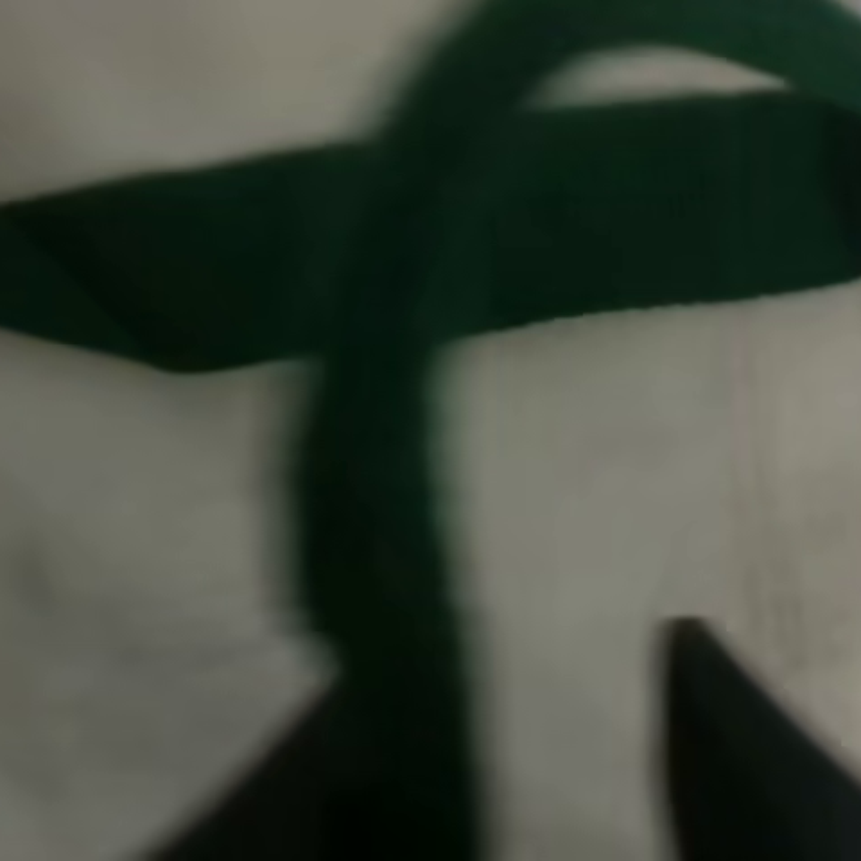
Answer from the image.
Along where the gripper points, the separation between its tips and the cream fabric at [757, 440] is 134 millimetres.
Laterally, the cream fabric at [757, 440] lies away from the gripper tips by 57 millimetres right.
